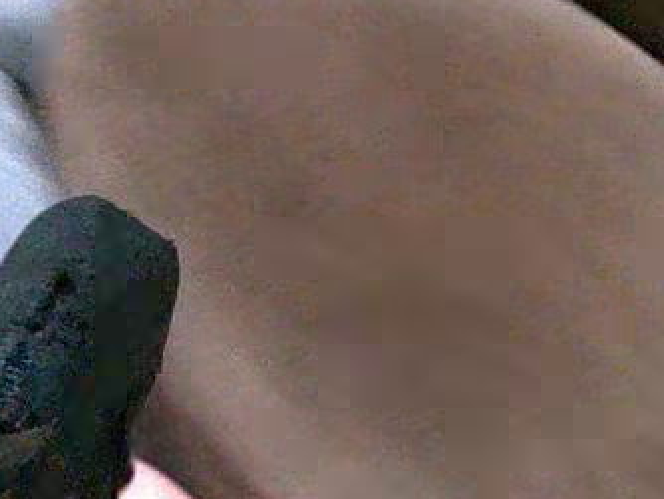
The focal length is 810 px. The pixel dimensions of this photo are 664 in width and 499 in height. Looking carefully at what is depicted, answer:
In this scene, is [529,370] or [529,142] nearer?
[529,370]

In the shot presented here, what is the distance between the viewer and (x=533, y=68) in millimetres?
589

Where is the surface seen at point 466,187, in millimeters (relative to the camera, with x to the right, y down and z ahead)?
(78, -36, 465)

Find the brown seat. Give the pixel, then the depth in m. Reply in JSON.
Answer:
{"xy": [422, 247], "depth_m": 0.431}

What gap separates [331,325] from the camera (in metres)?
0.401

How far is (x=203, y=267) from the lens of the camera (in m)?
0.421

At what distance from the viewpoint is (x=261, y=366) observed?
1.288ft

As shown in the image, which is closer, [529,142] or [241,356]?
[241,356]

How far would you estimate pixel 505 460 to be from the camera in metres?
0.371

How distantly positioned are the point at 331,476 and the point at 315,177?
0.533 ft

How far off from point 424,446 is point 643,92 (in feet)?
1.279

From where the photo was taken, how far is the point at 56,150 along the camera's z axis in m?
0.505

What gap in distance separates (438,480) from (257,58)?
28.6 cm

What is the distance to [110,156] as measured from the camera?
18.72 inches

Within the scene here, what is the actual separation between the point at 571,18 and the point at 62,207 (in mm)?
693

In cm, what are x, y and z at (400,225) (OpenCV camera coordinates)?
(3.8, -1.3, 43.8)

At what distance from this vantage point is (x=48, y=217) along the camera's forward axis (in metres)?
0.089

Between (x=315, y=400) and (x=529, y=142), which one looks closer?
(x=315, y=400)
